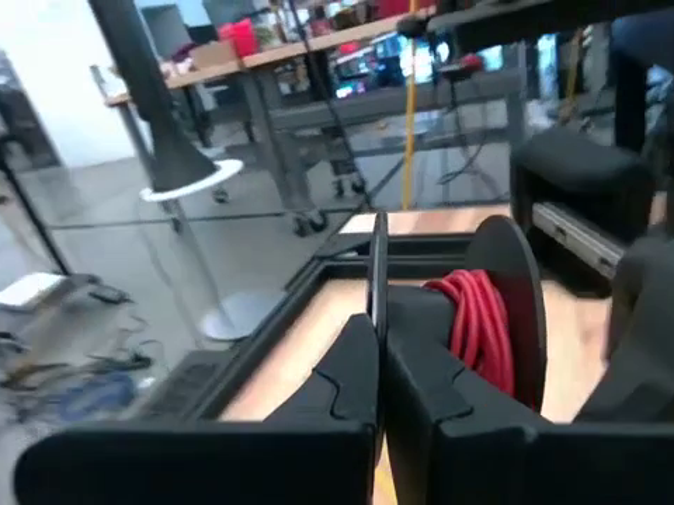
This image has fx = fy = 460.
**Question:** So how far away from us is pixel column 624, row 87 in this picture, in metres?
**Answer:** approximately 1.119 metres

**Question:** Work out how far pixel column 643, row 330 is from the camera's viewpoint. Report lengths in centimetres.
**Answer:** approximately 11.1 centimetres

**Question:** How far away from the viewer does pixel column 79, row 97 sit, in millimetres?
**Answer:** approximately 4773 millimetres

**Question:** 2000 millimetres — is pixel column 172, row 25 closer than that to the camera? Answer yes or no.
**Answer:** no

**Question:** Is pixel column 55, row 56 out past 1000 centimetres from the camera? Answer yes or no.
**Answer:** no

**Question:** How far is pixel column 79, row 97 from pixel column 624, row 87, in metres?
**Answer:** approximately 5.169 metres

